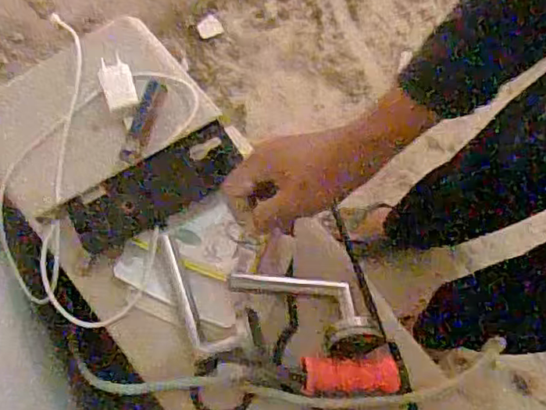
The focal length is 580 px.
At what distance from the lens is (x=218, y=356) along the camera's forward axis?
0.534m

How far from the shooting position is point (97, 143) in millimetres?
629

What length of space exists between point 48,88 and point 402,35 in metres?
0.868

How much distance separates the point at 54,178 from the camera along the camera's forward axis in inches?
24.12

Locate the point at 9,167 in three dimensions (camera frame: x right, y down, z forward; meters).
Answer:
(-0.286, -0.041, 0.613)

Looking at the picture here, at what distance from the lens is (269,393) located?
0.525 m

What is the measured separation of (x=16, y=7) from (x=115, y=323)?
0.989 m

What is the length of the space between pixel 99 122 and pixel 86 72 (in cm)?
5.6

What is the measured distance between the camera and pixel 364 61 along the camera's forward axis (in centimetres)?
125.1

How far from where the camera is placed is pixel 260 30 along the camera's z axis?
1.264m

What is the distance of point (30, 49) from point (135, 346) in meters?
0.922

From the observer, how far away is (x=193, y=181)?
554mm

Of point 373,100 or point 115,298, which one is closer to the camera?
point 115,298

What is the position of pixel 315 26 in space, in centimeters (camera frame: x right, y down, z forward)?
(9.3, -38.8, 127.0)

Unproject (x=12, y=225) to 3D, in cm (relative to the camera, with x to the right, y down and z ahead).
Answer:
(-28.1, 2.2, 60.6)

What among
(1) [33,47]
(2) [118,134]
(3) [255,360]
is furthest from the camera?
(1) [33,47]

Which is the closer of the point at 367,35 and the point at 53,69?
the point at 53,69

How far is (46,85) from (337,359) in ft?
1.413

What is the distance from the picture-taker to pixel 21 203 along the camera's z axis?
61.0 centimetres

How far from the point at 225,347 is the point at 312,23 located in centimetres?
91.6

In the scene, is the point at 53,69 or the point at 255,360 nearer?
the point at 255,360

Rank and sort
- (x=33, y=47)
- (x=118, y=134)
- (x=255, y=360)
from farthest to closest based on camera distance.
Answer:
(x=33, y=47)
(x=118, y=134)
(x=255, y=360)

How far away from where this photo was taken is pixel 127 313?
0.556 meters
